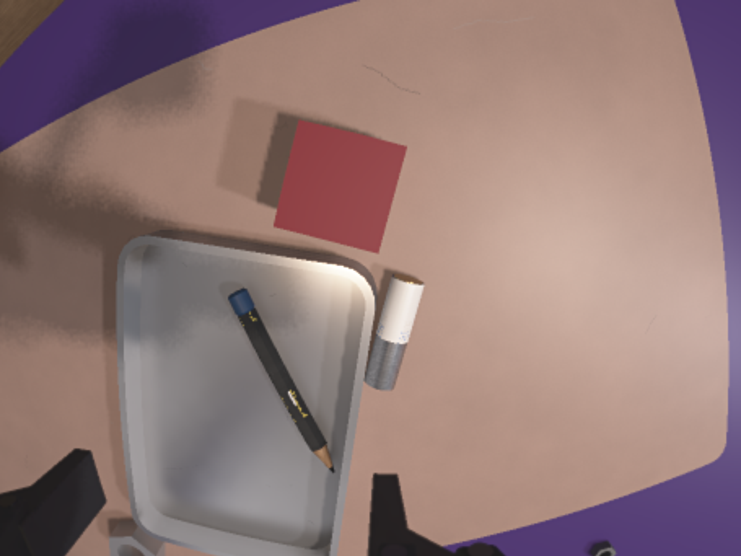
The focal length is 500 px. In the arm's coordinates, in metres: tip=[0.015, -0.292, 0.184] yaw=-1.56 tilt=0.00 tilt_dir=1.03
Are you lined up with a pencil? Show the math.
Pencil: at (279, 374)
Going straight down, the gripper lands at: (303, 339)
Offset right in the image ~ -0.010 m
Offset up in the image ~ -0.013 m
Image right, in the arm's axes = (cos(yaw), sin(yaw)) = (cos(-1.56), sin(-1.56)) = (0.011, -1.000)
Image up, in the arm's axes = (-sin(yaw), cos(yaw)) = (1.000, 0.011)
Move = offset right * image right + offset up * image up = -0.010 * (0.011, -1.000) + (-0.013) * (1.000, 0.011) = (-0.013, 0.010) m
Target = tip + move = (0.015, -0.292) + (-0.013, 0.010) = (0.002, -0.282) m
Distance to move = sqrt((-0.013)**2 + 0.010**2) = 0.016 m
Lined up (within 0.02 m)? 0.016 < 0.02, so yes
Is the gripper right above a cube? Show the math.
Cube: at (339, 186)
Going straight down, the gripper lands at: (303, 339)
Offset right in the image ~ 0.022 m
Offset up in the image ~ 0.069 m
Image right, in the arm's axes = (cos(yaw), sin(yaw)) = (cos(-1.56), sin(-1.56)) = (0.011, -1.000)
Image up, in the arm's axes = (-sin(yaw), cos(yaw)) = (1.000, 0.011)
Move = offset right * image right + offset up * image up = 0.022 * (0.011, -1.000) + 0.069 * (1.000, 0.011) = (0.069, -0.021) m
Target = tip + move = (0.015, -0.292) + (0.069, -0.021) = (0.084, -0.313) m
Distance to move = sqrt(0.069**2 + (-0.021)**2) = 0.072 m
Lined up (within 0.02 m)? 0.072 >= 0.02, so no
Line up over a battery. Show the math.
Battery: at (393, 331)
Going straight down, the gripper lands at: (303, 339)
Offset right in the image ~ 0.040 m
Offset up in the image ~ 0.009 m
Image right, in the arm's axes = (cos(yaw), sin(yaw)) = (cos(-1.56), sin(-1.56)) = (0.011, -1.000)
Image up, in the arm's axes = (-sin(yaw), cos(yaw)) = (1.000, 0.011)
Move = offset right * image right + offset up * image up = 0.040 * (0.011, -1.000) + 0.009 * (1.000, 0.011) = (0.009, -0.040) m
Target = tip + move = (0.015, -0.292) + (0.009, -0.040) = (0.024, -0.332) m
Distance to move = sqrt(0.009**2 + (-0.040)**2) = 0.041 m
Lined up before the move (within 0.02 m)? 0.041 >= 0.02, so no
